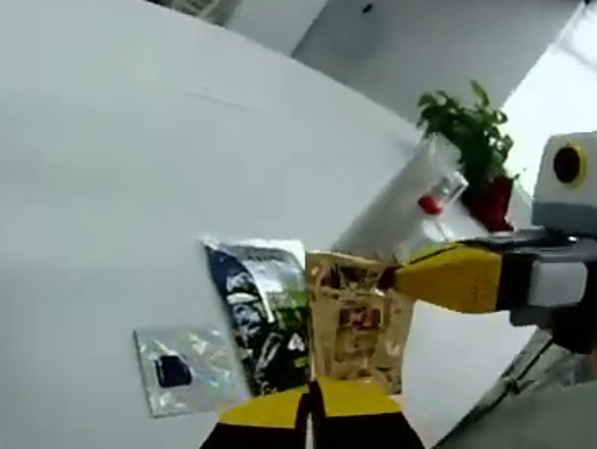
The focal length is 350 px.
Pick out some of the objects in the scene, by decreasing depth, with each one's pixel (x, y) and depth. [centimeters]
green potted plant: [475, 131]; 92.9 cm
clear plastic packet: [390, 224]; 31.7 cm
clear plastic packet: [260, 284]; 30.0 cm
clear plastic packet: [185, 371]; 20.8 cm

